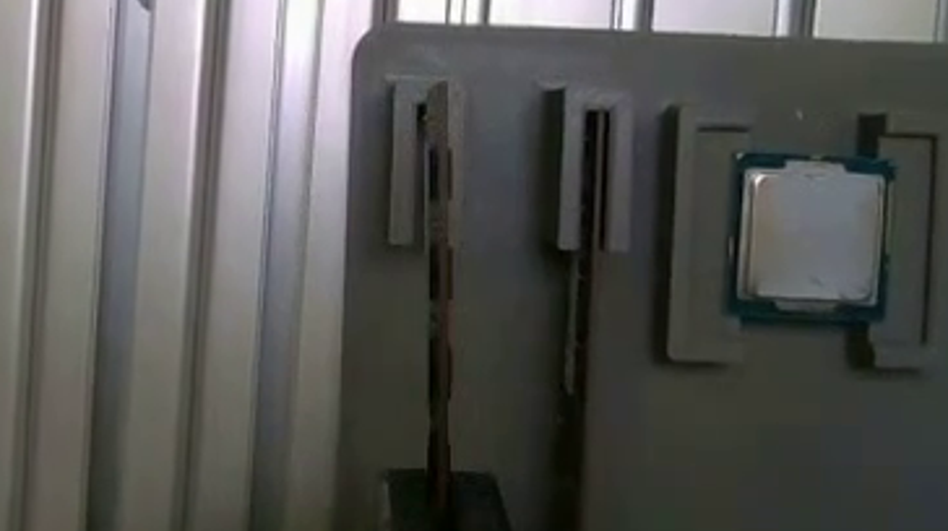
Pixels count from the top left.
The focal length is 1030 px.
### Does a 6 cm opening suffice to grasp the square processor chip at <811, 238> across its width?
yes

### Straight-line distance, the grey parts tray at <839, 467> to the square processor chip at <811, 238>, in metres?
approximately 0.058 m

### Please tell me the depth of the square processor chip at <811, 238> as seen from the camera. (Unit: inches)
approximately 9.0 in

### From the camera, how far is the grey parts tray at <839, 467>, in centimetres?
approximately 24.3 cm

